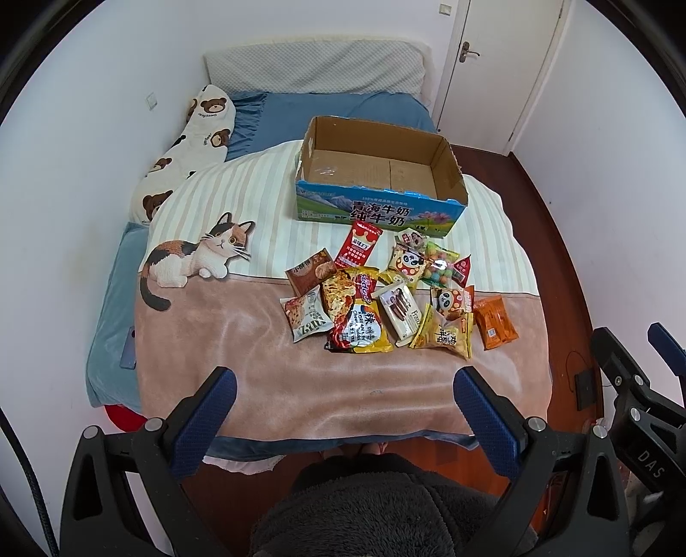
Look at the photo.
From the camera, the surface at (263, 107) is more distant than the surface at (436, 214) by 34.8 inches.
A straight line from the surface at (263, 107) to the white packet at pixel (307, 319) would be 65.7 inches long.
Judging by eye, the surface at (255, 411) is 16.9 inches from the camera.
Measured from the camera, the white packet at pixel (307, 319) is 19.7 inches away.
